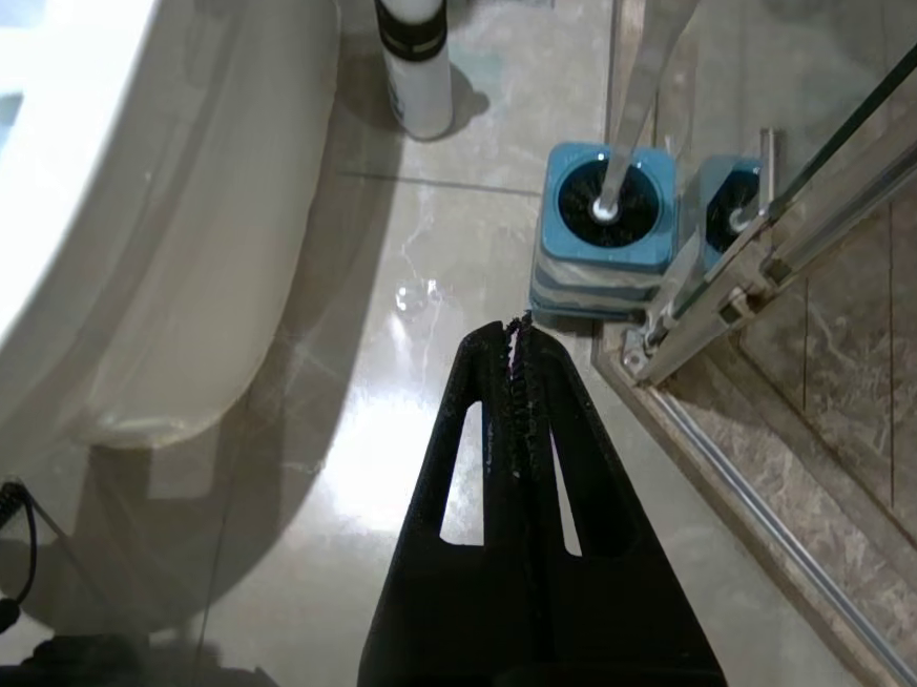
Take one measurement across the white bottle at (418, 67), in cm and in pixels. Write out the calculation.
Actual size ≈ 5.8 cm
Edges: (388, 70), (448, 66)
Size in pixels = √((448 - 388)² + (70 - 66)²) = 60 px
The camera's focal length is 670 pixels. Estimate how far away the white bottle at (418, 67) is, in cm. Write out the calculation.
Depth = focal length × actual size / size in pixels = 670 × 5.8 / 60 = 64.8 cm
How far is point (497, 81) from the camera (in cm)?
75.2
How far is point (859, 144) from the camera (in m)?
0.264
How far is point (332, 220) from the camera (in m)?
0.729
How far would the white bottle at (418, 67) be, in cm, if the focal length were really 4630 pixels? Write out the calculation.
Depth = focal length × actual size / size in pixels = 4630 × 5.8 / 60 = 447.6 cm
